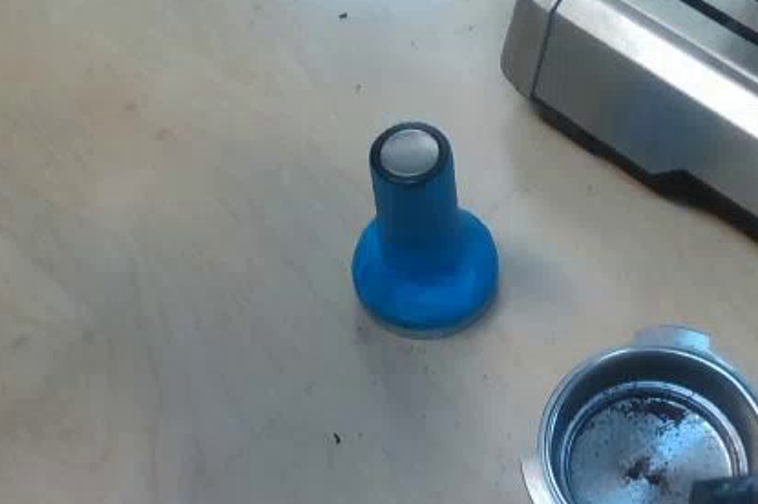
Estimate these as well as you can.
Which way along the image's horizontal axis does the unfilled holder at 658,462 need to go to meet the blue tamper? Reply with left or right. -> Left
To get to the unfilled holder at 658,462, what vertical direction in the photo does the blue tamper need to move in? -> Down
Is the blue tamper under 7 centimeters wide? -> Yes
